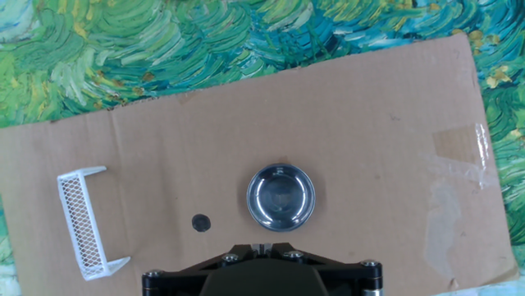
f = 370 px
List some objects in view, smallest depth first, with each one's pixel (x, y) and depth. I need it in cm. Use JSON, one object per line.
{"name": "white mesh rack", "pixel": [79, 216], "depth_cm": 38.8}
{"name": "silver metal bowl", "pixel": [280, 197], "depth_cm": 42.6}

